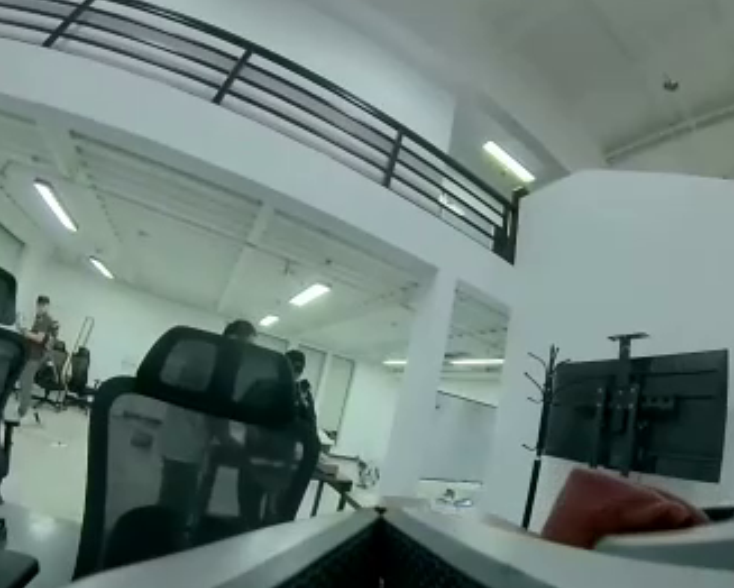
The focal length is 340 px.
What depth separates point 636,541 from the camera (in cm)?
10.5

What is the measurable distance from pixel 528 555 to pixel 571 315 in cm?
294.1

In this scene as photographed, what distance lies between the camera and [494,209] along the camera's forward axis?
363.9 cm

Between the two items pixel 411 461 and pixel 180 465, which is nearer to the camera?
pixel 180 465

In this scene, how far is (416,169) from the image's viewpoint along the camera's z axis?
313.6 cm

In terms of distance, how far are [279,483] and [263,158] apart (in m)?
2.129

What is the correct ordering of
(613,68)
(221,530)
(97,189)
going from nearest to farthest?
(221,530), (97,189), (613,68)

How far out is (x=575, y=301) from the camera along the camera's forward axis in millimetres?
2523

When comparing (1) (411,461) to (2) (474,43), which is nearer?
(1) (411,461)

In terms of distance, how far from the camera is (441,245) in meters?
2.846

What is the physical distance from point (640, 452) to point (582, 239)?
1930 millimetres

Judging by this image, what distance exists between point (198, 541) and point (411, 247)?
7.991ft

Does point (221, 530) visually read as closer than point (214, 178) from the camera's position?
Yes

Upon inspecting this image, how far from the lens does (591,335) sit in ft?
7.418

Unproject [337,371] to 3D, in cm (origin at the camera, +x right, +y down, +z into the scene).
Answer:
(-55.0, 142.9, 613.0)

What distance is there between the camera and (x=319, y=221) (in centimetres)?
255.3

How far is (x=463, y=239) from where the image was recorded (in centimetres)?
297.6

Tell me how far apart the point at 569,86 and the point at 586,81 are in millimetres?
273

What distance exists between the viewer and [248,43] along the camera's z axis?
97.31 inches

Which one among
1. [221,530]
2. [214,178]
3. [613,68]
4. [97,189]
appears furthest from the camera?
[613,68]

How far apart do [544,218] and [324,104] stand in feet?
7.756

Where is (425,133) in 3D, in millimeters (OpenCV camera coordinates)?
(592, -1689, 3414)

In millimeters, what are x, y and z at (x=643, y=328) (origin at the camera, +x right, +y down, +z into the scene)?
(1888, 181, 1913)
